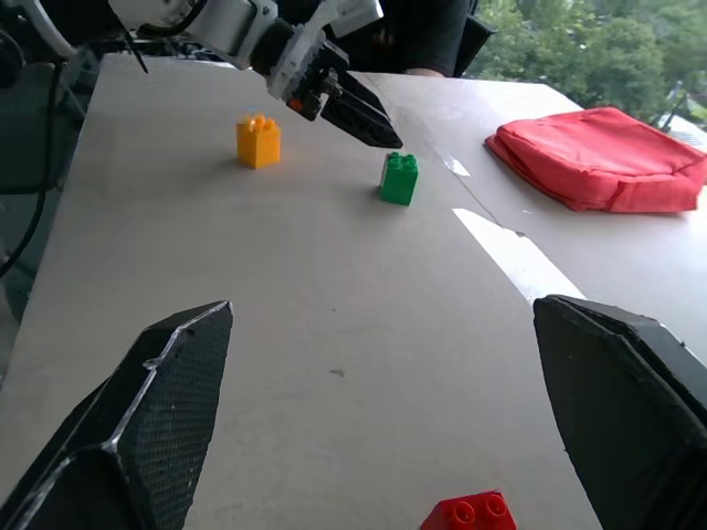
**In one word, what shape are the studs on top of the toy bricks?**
Round

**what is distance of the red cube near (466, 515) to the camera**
6.8 in

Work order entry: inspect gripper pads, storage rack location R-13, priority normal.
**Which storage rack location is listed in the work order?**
The storage rack location listed is R-13.

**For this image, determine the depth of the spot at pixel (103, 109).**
19.0 in

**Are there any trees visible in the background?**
Yes, at the upper right.

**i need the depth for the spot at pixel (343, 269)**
13.1 in

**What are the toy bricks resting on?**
A pale grey tabletop.

